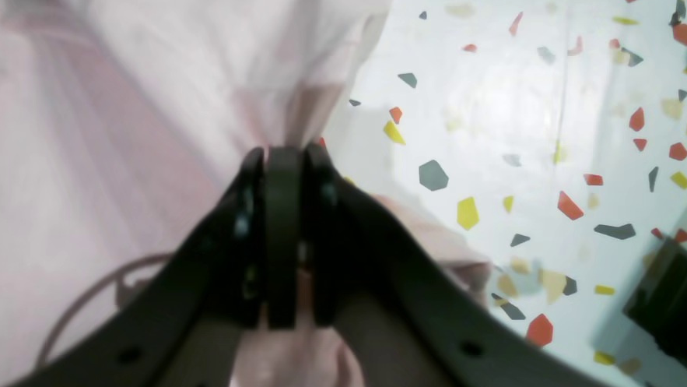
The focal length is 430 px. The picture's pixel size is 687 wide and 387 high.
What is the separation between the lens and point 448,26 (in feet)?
0.707

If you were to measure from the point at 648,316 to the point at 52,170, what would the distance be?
0.919 ft

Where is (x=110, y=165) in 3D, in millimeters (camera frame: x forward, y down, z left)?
(180, -13, 105)

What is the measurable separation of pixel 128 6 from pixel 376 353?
0.188 metres

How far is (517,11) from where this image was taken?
0.730 ft

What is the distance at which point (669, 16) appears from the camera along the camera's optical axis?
9.28 inches

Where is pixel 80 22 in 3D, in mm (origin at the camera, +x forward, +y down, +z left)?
(182, -79, 121)

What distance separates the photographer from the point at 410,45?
211mm

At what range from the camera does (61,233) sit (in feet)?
0.568

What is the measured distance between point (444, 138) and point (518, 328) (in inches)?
3.66

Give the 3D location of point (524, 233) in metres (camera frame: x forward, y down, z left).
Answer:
(0.210, 0.019, -0.083)

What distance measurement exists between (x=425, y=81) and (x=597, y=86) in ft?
0.284

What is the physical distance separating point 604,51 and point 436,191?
114 mm

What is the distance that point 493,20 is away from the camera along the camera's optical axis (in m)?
0.220

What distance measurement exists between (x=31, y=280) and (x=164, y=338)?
0.509 feet

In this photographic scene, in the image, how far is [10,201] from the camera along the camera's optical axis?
0.170 metres

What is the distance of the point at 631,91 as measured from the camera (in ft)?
0.745

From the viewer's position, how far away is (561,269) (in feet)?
0.692
